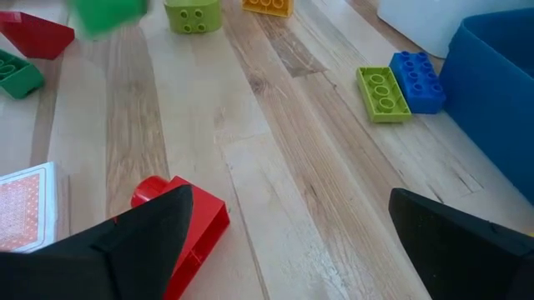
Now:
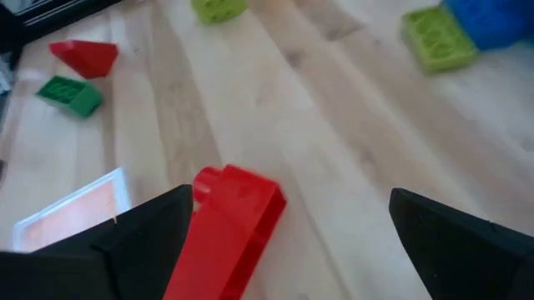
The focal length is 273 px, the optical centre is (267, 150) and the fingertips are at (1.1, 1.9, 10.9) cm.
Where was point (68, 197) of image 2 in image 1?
out of view
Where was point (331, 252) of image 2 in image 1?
[266, 277]
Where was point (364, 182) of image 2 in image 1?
[305, 213]
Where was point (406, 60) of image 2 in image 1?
[356, 107]
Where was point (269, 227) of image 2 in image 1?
[208, 247]
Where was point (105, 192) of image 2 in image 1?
[28, 186]
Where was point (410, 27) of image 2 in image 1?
[363, 80]
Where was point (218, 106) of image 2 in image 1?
[175, 116]
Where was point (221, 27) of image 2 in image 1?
[192, 40]
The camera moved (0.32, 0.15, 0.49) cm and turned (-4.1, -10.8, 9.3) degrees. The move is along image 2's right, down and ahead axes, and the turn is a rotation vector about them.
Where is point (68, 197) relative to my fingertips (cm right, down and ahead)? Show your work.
In image 1: out of view, so can't triangulate
Estimated depth ≈ 20.7 cm
Right of the camera ≈ -15.3 cm
Down from the camera ≈ 3.6 cm
Offset = (right, down, depth) - fingertips = (-15.3, 3.6, 20.7) - (1.1, 1.9, 10.9) = (-16.4, 1.7, 9.8) cm
Would closing now pinch that exact spot? no
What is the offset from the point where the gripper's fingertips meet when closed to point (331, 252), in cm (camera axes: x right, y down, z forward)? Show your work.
In image 1: (266, 277)
Lens distortion: small
Corrected for the turn = (266, 277) rotated by (4.1, 10.8, -9.3) degrees = (336, 251)
Shift in x = 336 - 331 = 5 px, too small to triangulate
Estimated depth ≈ 16.0 cm
Right of the camera = (x - centre x) * depth / focal length = (331 - 267) * 16.0 / 273 = 3.8 cm
Down from the camera = (y - centre y) * depth / focal length = (252 - 150) * 16.0 / 273 = 6.0 cm
Offset = (right, down, depth) - fingertips = (3.8, 6.0, 16.0) - (1.1, 1.9, 10.9) = (2.7, 4.1, 5.1) cm
Would closing now pinch that exact spot? no
